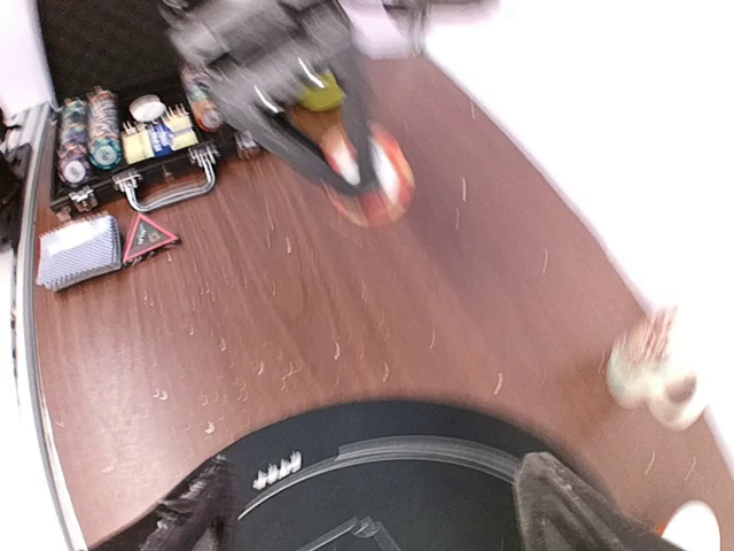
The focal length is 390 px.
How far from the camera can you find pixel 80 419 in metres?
0.260

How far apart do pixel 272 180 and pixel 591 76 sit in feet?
1.481

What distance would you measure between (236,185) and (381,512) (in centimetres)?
37.0

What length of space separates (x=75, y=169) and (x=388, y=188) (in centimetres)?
41.8

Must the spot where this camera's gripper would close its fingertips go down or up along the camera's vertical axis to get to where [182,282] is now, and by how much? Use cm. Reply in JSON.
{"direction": "up", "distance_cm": 4.5}

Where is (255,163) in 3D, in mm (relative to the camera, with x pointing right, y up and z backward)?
(-143, 133, -450)

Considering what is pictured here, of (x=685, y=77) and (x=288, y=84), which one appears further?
(x=685, y=77)

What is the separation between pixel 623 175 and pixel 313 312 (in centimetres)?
44.0

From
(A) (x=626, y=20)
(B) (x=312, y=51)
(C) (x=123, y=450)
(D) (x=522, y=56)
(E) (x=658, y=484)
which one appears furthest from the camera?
(D) (x=522, y=56)

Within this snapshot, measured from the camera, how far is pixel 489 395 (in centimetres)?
34.9

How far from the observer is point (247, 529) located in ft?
0.812

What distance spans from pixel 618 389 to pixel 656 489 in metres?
0.134

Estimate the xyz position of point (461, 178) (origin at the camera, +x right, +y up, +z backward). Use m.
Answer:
(0.119, 0.126, -0.504)

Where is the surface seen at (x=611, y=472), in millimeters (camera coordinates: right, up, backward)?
(253, -211, -321)

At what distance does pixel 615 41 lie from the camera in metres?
0.381

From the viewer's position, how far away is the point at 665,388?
0.310 metres

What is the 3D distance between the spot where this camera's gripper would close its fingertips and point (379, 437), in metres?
0.233

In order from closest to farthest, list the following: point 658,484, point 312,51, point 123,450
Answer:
point 312,51 → point 123,450 → point 658,484

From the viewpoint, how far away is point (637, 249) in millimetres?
458

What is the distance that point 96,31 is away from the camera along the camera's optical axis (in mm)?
379

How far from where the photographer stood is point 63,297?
31.2 cm

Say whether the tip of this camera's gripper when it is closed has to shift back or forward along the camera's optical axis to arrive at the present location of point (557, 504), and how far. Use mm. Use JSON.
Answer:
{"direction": "back", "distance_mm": 20}

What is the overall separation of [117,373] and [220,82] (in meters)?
0.282

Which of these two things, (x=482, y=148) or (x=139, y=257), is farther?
(x=482, y=148)

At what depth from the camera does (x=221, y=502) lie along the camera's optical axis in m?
0.085

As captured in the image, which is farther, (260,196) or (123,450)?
(260,196)

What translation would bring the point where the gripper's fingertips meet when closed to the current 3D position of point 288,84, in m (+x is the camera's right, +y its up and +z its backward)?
(-0.035, 0.129, -0.048)
